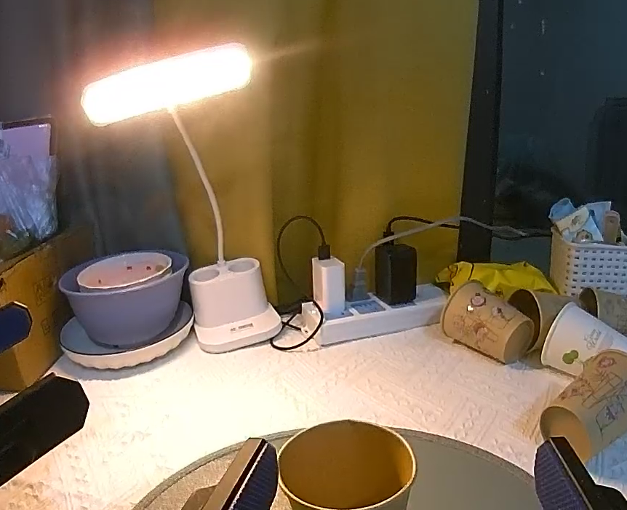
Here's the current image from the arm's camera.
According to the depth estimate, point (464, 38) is 448 mm from the camera.
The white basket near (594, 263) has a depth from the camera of 451 mm.
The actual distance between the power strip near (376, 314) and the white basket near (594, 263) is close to 268 mm.
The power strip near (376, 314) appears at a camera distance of 510 mm.
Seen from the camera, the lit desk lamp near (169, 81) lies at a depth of 363 mm.
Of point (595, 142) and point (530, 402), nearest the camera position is point (530, 402).
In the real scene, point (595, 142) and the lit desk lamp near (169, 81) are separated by 652 mm, point to point.
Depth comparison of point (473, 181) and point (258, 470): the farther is point (473, 181).
